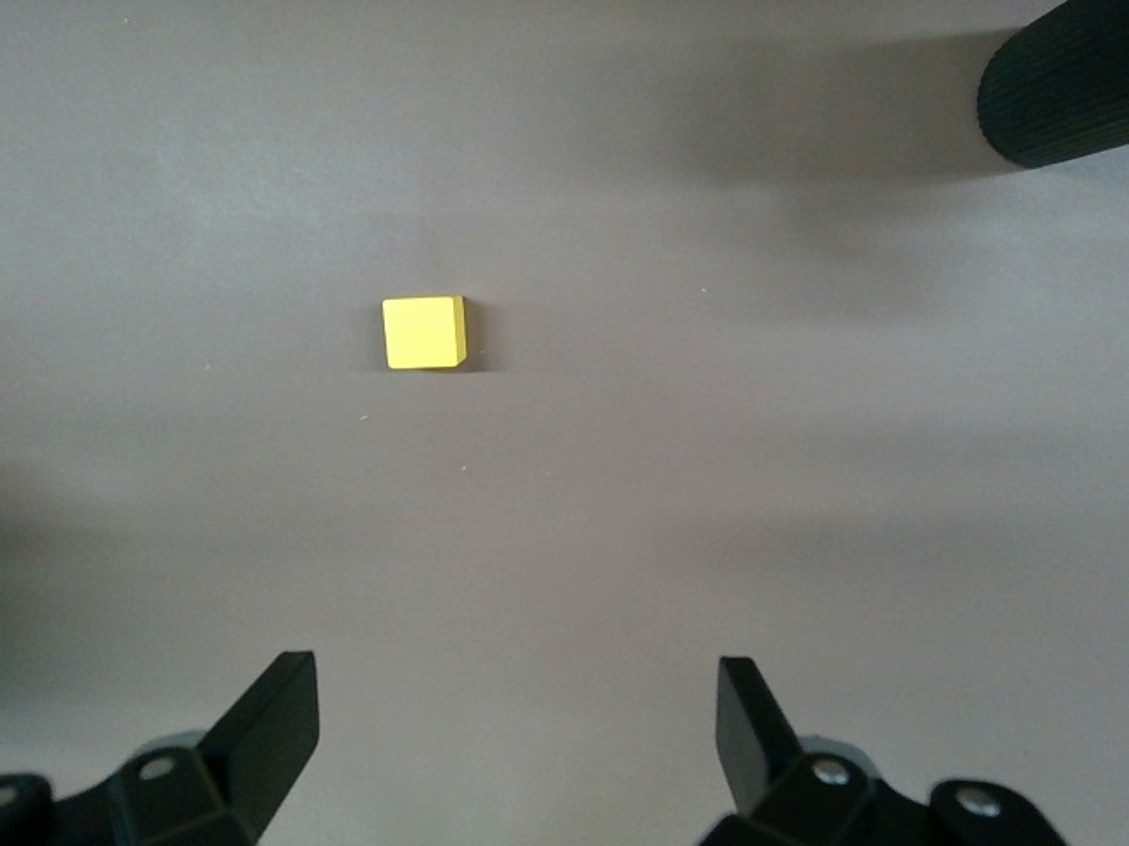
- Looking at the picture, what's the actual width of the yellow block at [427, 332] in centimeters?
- About 5.8 centimeters
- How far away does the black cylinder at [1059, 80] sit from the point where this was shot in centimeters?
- About 38.0 centimeters
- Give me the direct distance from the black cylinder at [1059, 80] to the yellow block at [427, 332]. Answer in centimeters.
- About 40.7 centimeters
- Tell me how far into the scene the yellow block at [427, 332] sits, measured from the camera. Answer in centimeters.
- About 47.8 centimeters
